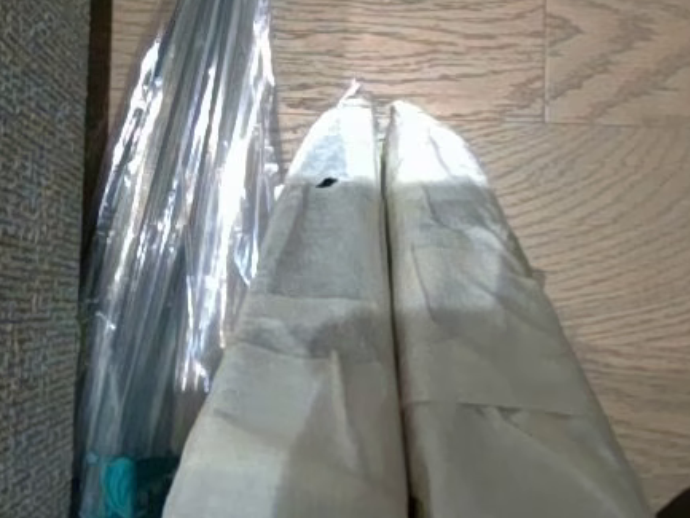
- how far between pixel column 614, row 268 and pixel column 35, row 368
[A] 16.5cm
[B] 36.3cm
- B
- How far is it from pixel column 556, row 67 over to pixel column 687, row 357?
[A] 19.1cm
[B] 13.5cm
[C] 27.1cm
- A
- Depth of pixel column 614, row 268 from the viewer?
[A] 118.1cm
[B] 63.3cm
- B
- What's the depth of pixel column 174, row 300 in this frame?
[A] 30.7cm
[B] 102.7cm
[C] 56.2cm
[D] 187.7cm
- C
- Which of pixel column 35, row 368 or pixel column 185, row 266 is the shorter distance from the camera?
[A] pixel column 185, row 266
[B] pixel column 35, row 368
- B
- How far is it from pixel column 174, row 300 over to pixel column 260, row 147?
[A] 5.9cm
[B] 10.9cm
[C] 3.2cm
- B
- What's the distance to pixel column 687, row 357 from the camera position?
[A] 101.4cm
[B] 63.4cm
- B
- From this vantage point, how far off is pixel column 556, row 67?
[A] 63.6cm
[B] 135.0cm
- A
